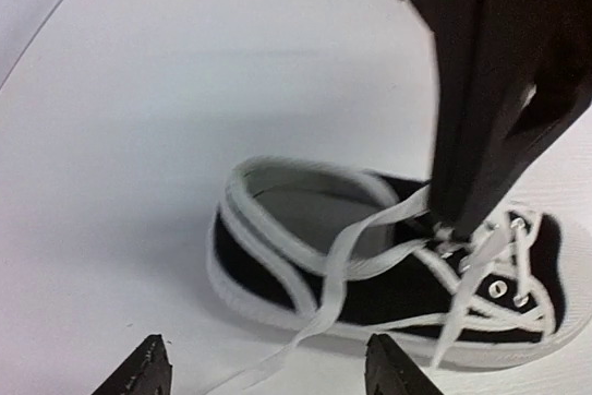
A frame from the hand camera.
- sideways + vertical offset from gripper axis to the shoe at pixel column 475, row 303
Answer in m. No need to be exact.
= right by 0.10 / down by 0.04
